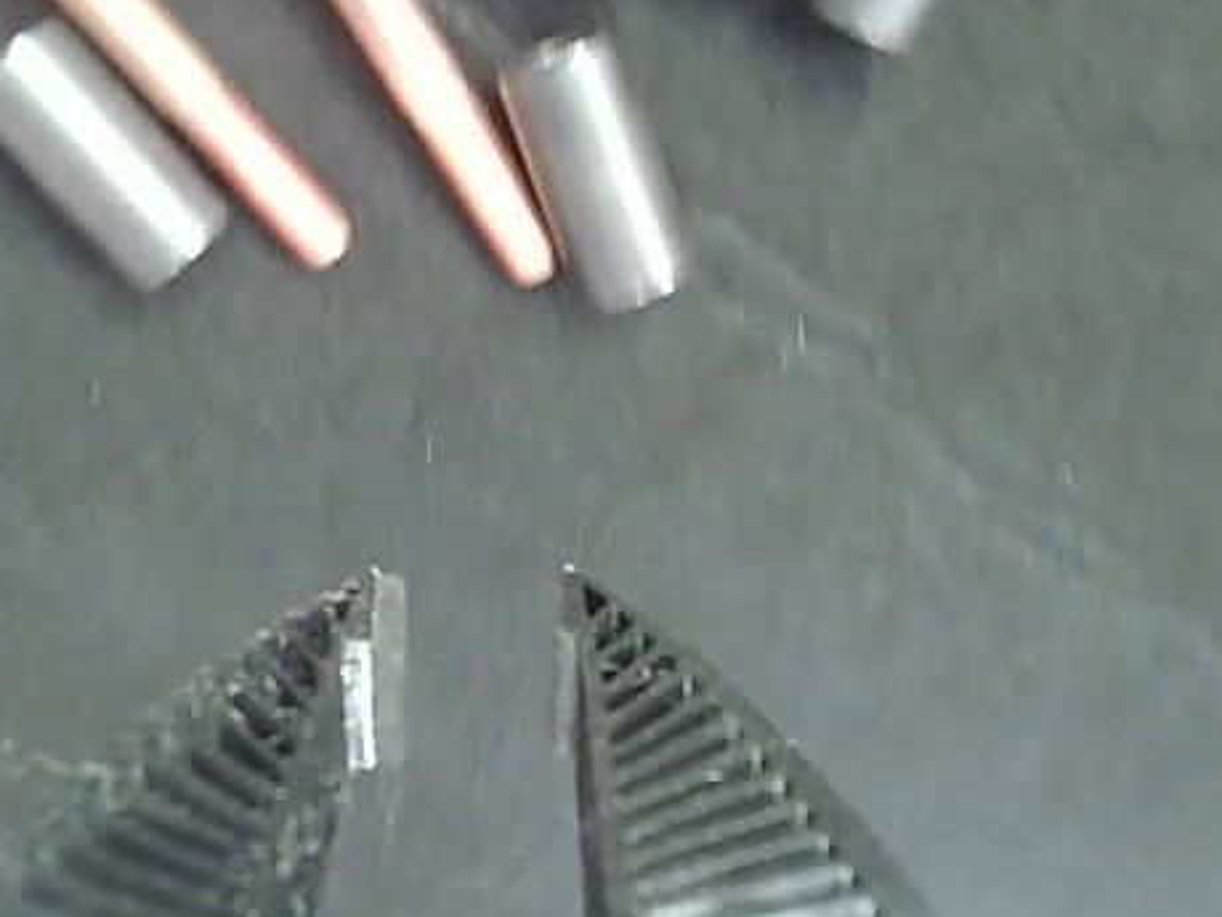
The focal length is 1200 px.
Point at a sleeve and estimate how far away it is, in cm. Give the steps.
Pixel: (593, 174)
Edges: (541, 44), (652, 303)
Span in pixels = √((652 − 541)² + (303 − 44)²) = 282 px
True span ≈ 4.0 cm
Depth = focal length × true span / span in pixels = 1200 × 4.0 / 282 = 17.0 cm
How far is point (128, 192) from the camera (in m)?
0.164
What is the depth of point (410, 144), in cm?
17.5
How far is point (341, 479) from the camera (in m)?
0.199
